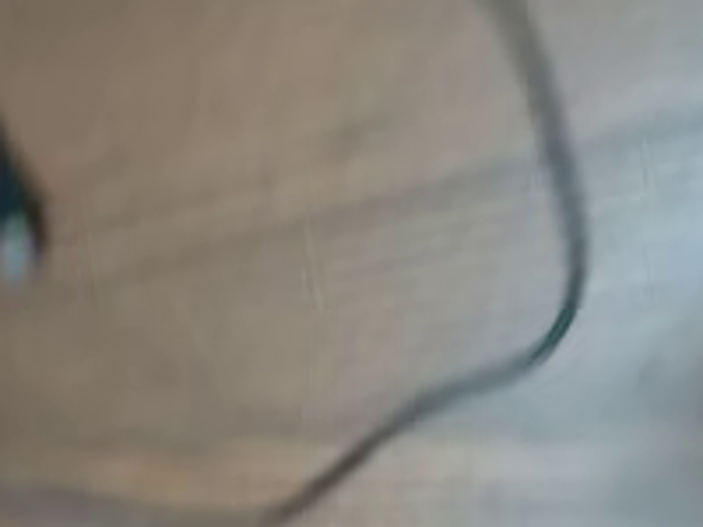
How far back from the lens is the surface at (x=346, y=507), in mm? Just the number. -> 437
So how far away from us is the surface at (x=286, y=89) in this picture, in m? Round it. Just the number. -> 0.45
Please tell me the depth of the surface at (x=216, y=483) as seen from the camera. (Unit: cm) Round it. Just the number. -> 46
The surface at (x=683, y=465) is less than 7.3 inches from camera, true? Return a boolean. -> False
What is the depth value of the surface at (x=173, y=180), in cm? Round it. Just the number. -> 47
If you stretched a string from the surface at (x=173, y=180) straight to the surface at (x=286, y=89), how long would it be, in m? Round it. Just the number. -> 0.06
